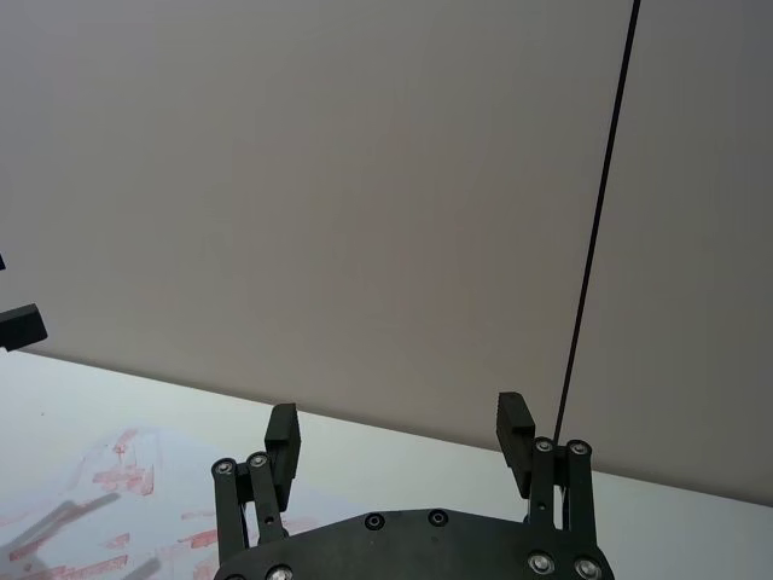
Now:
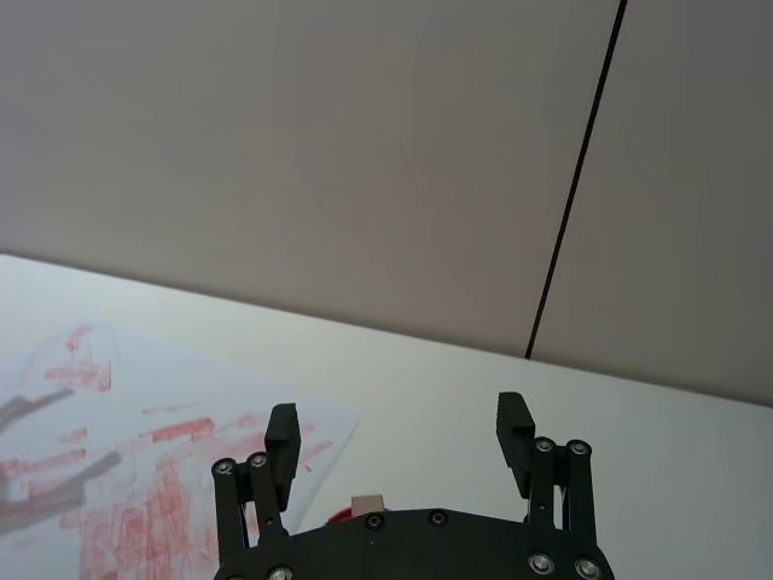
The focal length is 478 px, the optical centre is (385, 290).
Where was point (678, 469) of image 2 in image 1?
out of view
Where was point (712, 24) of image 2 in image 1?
[687, 166]
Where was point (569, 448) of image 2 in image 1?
on the gripper
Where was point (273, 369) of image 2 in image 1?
[305, 473]
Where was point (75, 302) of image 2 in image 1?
[123, 406]
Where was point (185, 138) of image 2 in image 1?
[232, 259]
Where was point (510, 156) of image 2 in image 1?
[522, 274]
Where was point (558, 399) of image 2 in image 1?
hidden
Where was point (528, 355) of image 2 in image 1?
hidden
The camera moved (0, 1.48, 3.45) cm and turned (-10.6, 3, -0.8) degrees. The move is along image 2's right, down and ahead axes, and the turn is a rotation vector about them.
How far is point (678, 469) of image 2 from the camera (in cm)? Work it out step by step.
Match in image 1: out of view, so can't triangulate
Estimated depth ≈ 33.9 cm
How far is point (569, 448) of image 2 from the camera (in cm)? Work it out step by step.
Match in image 1: it moves with the camera, so can't triangulate
Estimated depth ≈ 14.8 cm
